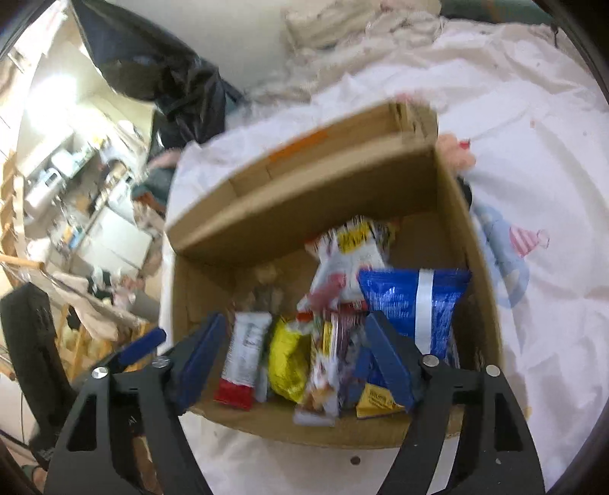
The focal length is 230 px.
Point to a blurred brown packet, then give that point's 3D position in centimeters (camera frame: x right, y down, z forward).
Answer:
(324,373), at (2.2, 9.2, 16.3)

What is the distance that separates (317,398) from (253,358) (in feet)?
0.28

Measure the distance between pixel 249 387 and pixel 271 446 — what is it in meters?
0.09

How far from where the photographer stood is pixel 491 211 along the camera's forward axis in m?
0.19

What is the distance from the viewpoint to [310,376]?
16.9cm

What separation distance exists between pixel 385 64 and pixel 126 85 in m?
1.07

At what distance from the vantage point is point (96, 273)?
1.68 meters

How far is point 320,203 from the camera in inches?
7.39

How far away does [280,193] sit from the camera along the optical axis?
18.1 cm

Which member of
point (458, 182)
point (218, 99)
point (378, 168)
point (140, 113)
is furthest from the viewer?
point (140, 113)

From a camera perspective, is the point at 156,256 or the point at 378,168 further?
the point at 156,256

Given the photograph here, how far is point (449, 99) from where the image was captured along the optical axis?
11.31 inches

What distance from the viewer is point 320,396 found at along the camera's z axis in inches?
6.12

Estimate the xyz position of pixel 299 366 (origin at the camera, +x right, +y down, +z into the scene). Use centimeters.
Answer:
(0.4, 9.8, 18.6)

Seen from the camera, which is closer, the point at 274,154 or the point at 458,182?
the point at 458,182

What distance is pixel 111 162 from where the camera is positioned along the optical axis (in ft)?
6.98

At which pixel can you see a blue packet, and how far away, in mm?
(414, 300), 122 mm

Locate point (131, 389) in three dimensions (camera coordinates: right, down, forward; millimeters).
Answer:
(-58, 48, 57)
